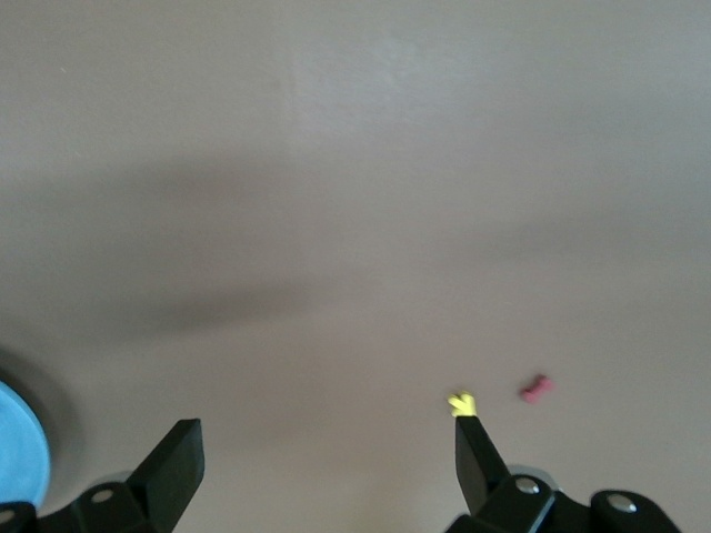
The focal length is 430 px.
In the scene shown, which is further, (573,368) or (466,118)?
(573,368)

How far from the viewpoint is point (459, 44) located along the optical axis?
1.103ft

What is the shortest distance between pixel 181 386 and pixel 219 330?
0.066m

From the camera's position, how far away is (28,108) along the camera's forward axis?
303 mm

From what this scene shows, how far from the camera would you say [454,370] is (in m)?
0.431

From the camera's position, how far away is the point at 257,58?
0.316 meters

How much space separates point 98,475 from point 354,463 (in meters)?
0.246

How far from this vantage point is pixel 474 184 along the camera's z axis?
37.4cm

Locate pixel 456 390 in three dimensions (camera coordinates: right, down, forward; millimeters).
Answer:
(100, 125, 438)

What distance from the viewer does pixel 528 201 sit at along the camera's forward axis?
15.23 inches

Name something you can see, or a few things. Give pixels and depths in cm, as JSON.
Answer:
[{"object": "red letter", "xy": [536, 388], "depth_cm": 45.0}]

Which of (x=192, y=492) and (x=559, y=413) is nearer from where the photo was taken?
(x=192, y=492)

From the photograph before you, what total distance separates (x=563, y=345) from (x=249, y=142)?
1.194 feet

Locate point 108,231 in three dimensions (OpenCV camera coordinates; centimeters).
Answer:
(-19.7, -2.9, 33.7)

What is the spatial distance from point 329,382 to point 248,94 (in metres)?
0.262

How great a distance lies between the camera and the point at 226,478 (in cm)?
42.6

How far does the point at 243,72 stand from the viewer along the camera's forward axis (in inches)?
12.52

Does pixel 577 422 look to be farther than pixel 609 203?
Yes
